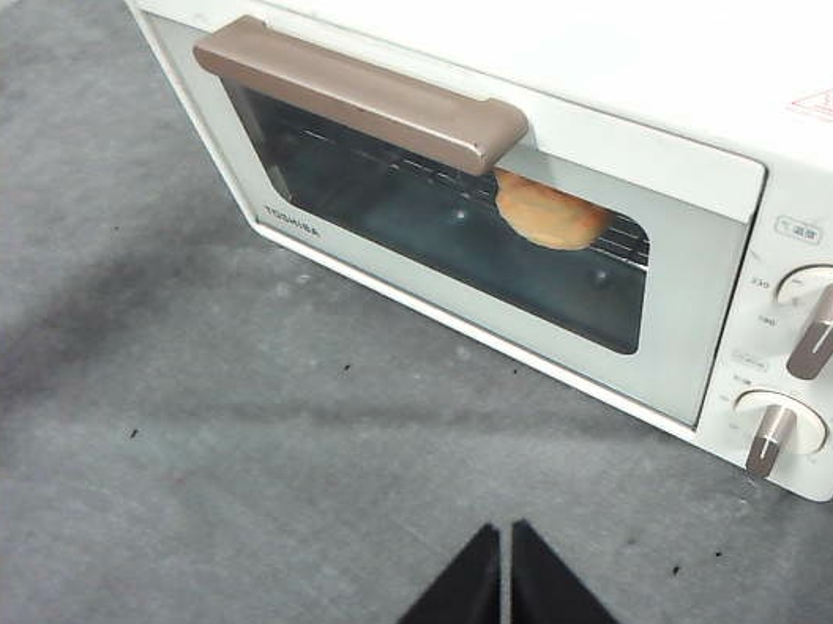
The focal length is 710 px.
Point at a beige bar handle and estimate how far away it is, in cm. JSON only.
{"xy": [463, 133], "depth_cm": 23.0}
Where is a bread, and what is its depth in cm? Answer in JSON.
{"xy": [554, 219], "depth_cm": 28.3}
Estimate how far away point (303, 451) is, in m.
0.39
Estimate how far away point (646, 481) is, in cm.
36.3
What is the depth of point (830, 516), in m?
0.35
